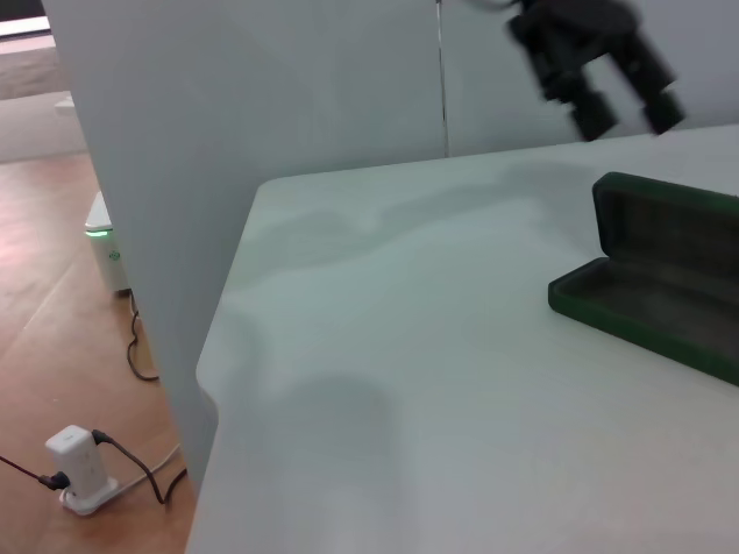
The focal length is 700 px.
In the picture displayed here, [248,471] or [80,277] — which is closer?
[248,471]

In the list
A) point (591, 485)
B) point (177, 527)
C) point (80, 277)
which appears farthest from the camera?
point (80, 277)

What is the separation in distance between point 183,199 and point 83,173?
101.45 inches

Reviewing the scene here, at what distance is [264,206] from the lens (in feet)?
2.233

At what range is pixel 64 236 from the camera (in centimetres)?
255.1

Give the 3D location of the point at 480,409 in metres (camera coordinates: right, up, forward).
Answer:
(0.063, -0.075, 0.399)

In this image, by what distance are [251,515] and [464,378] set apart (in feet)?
0.491

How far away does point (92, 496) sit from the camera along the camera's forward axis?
1.382 meters

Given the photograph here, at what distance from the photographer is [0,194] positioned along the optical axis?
9.734 ft

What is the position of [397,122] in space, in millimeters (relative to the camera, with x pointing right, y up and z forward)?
(30, 168, 765)

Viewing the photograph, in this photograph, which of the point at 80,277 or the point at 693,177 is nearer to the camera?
the point at 693,177

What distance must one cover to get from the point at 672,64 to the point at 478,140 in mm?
225

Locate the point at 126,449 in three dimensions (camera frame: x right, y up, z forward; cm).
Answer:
(-52.2, -37.2, 153.2)

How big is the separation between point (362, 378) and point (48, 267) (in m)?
2.181

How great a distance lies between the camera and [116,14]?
2.258ft

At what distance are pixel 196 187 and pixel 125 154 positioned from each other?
0.080 metres

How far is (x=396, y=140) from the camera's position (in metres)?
0.776

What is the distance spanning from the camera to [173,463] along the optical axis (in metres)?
1.490

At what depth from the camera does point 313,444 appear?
1.257 ft

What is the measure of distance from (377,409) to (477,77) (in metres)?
0.465

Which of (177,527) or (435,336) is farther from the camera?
(177,527)

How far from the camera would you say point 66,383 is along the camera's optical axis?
1766 millimetres

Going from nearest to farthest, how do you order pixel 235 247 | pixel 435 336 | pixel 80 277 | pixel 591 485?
pixel 591 485 < pixel 435 336 < pixel 235 247 < pixel 80 277
